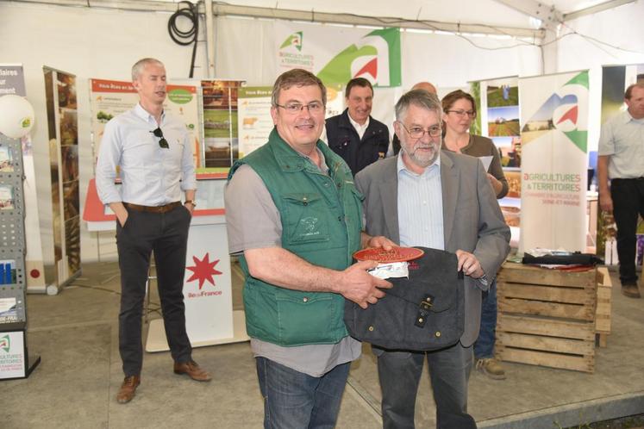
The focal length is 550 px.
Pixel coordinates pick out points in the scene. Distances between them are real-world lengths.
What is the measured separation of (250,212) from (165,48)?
19.4 ft

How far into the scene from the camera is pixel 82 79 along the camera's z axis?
6.54 meters

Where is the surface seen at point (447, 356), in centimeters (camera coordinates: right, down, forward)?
(47, 53, 204)

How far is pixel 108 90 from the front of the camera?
600cm

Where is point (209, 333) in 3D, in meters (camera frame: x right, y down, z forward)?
(-0.82, 0.87, 4.00)

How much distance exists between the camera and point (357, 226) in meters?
1.76

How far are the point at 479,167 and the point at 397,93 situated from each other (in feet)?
19.3

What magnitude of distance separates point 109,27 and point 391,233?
227 inches

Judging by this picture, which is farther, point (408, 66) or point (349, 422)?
point (408, 66)

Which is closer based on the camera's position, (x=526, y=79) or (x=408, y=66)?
(x=526, y=79)

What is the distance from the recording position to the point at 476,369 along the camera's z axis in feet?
11.6

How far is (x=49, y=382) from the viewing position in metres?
3.40

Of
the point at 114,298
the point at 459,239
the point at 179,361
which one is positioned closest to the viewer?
the point at 459,239

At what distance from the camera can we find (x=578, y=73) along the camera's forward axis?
5.96m

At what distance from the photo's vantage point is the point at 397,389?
2.09m

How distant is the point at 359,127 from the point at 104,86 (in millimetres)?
3354

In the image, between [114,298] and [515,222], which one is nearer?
[114,298]

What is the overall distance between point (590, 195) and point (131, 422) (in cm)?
570

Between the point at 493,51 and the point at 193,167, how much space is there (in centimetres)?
649

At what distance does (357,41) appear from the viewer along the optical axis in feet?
24.8

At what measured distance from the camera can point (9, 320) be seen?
3428 millimetres

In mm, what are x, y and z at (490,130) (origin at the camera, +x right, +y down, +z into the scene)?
(2158, -1079, 7070)

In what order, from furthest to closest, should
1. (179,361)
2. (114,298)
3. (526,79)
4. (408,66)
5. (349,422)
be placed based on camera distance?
(408,66) → (526,79) → (114,298) → (179,361) → (349,422)
